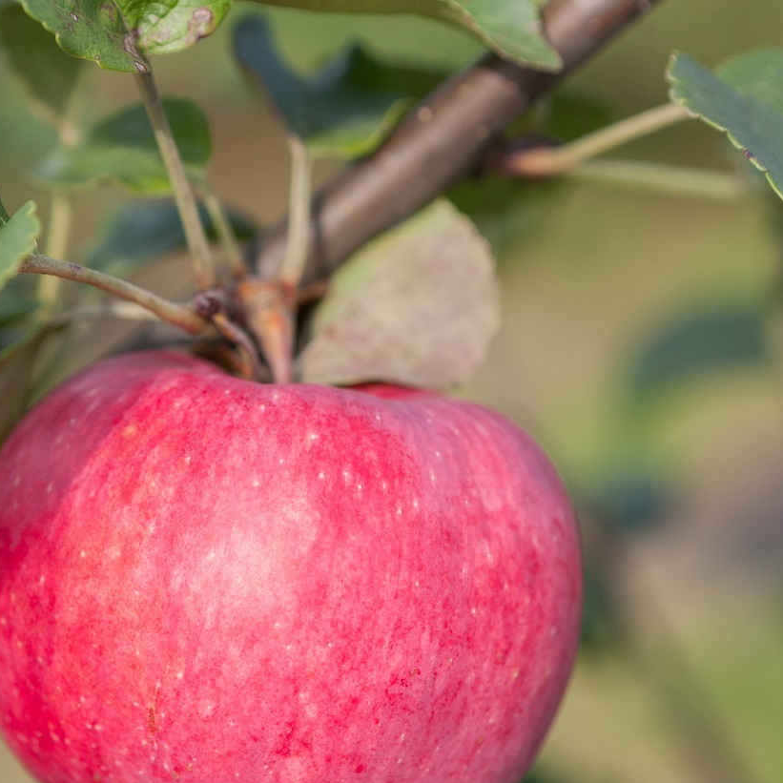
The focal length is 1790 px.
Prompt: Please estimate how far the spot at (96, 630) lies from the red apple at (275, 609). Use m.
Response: Roughly 0.02 meters.

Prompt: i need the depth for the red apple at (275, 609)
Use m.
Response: Somewhere near 0.20 meters.

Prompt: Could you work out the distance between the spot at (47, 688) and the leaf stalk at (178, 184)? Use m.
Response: 0.06 meters

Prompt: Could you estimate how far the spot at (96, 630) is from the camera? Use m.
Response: Roughly 0.21 meters from the viewpoint.

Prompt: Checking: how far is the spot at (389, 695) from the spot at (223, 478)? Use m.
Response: ~0.03 meters

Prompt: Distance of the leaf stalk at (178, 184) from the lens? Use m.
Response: Somewhere near 0.22 meters.

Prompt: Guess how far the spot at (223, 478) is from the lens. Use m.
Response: Estimated at 0.21 meters.

